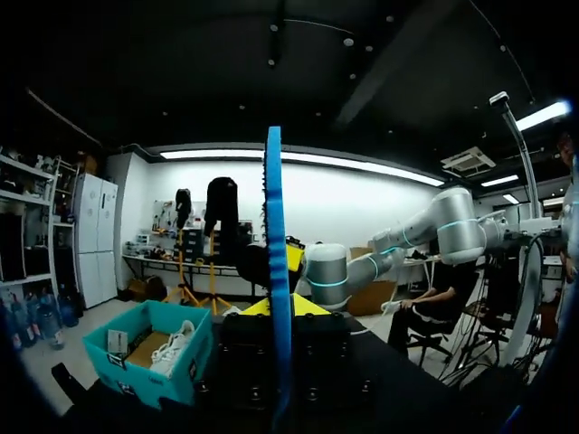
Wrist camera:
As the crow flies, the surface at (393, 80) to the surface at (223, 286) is 415 cm.
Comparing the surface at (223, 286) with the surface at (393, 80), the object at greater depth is the surface at (223, 286).
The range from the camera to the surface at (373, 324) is 220 cm.
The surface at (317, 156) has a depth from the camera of 306 cm.
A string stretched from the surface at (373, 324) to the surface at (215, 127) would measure 399 cm.
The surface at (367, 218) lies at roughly 346 cm from the camera.
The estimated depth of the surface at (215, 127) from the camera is 289 cm.
